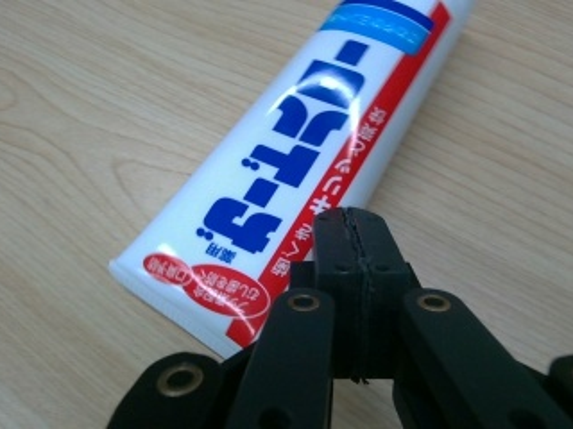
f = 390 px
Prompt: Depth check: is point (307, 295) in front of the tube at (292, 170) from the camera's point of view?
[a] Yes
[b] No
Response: [a]

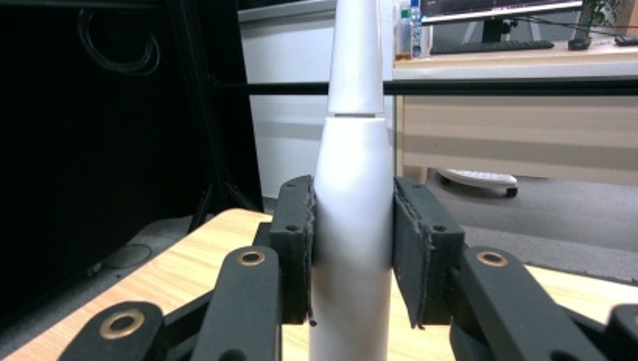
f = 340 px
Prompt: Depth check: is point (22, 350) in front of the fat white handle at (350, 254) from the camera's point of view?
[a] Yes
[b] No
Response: [b]

